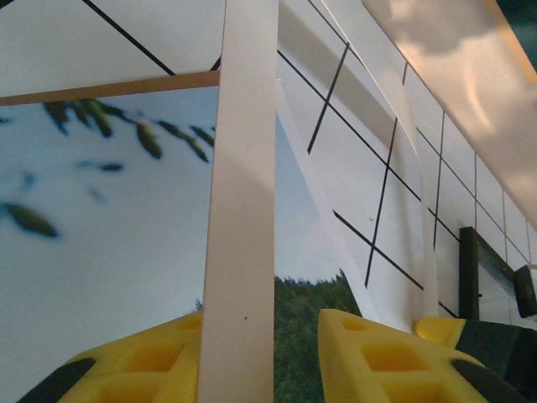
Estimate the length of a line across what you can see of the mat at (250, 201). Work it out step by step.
Real size ≈ 1.4 cm
Edge pixels: (211, 201), (274, 201)
Size in pixels = 274 - 211 = 63 px
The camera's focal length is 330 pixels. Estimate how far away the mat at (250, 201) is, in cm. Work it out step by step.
Depth = focal length * real size / size in pixels = 330 * 1.4 / 63 = 7.3 cm
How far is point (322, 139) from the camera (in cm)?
29.4
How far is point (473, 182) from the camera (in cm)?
49.5
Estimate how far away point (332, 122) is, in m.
0.31
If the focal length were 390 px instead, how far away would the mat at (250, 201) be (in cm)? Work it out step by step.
Depth = focal length * real size / size in pixels = 390 * 1.4 / 63 = 8.7 cm
